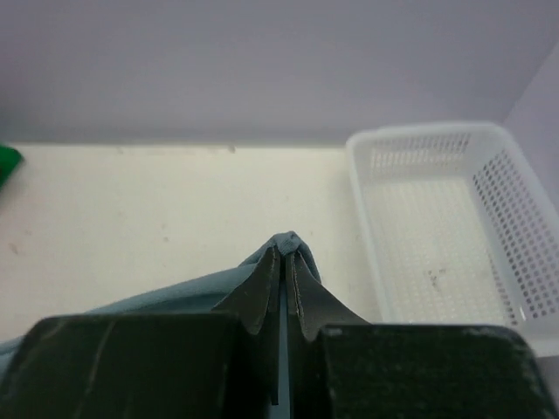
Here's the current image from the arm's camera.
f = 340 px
Comparing point x=158, y=146 and point x=418, y=285, the more distant object is point x=158, y=146.
From the viewpoint of this photo, point x=61, y=229 is 63.2 cm away.
Between point x=530, y=225 and point x=293, y=156, the one lying at greater depth is point x=293, y=156.
A straight line from point x=530, y=225 to point x=293, y=156 would be 42.1 cm long.
Point x=536, y=257 lies at roughly 48.6 cm from the camera.
In this image, the depth of point x=144, y=23 is roughly 50.1 cm.
Between point x=418, y=285 and point x=536, y=257, the distance is 16.7 cm.
The real-world distance between point x=61, y=229 and point x=144, y=23 is approximately 39.6 cm.
